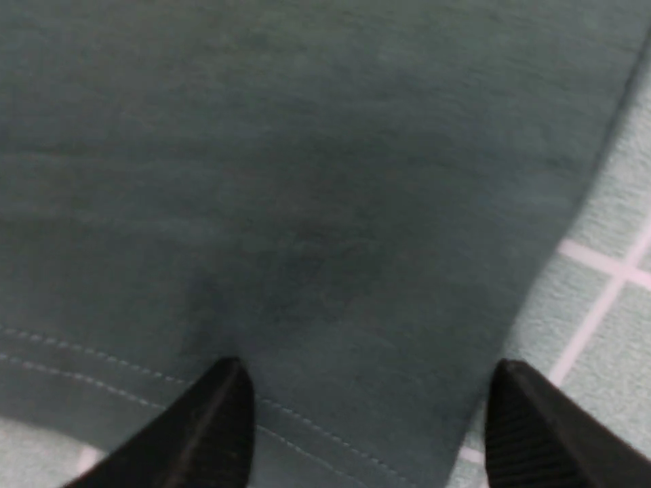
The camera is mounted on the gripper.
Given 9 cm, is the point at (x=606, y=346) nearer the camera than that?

No

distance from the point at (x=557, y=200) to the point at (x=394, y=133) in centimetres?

3.0

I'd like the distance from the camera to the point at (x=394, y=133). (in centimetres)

9.9

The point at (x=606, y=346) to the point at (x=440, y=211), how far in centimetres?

4.3

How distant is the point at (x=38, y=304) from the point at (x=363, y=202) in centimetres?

6.0

